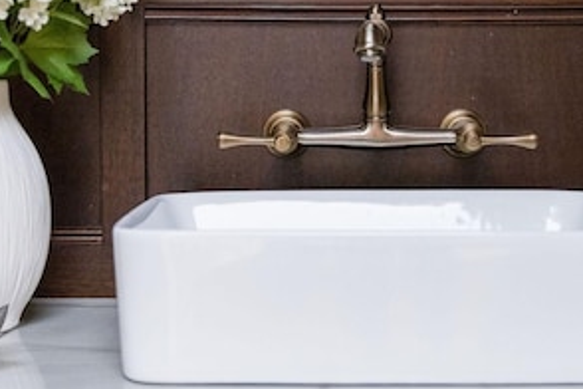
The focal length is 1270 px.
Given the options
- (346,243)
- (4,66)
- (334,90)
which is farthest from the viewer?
(334,90)

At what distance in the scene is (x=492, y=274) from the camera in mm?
1058

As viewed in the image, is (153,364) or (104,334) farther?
(104,334)

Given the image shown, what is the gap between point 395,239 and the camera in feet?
3.46

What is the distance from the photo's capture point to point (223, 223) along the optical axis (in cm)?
141

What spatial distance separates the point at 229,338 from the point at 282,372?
5 centimetres

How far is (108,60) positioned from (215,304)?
496 mm

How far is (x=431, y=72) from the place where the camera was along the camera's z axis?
1.47 m

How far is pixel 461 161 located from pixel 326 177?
0.52 ft

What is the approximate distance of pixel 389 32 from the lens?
57.1 inches

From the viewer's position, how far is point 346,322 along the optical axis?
107 cm

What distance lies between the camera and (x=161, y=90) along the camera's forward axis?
4.88ft

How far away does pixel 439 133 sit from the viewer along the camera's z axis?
4.71 ft

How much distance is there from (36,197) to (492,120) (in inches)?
20.8

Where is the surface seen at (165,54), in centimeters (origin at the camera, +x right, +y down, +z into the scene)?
(-15, -16, 148)

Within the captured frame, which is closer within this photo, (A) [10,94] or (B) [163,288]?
(B) [163,288]

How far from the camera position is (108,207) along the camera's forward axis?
4.92 feet

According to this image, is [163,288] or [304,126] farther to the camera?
[304,126]

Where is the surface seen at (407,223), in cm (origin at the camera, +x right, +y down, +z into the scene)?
(13, 3, 142)

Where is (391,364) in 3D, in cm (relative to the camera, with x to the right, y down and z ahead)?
(8, 14, 107)

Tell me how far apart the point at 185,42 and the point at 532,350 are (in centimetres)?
61

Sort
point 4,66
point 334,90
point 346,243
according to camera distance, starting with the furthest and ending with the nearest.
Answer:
point 334,90
point 4,66
point 346,243

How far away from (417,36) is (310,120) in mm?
158
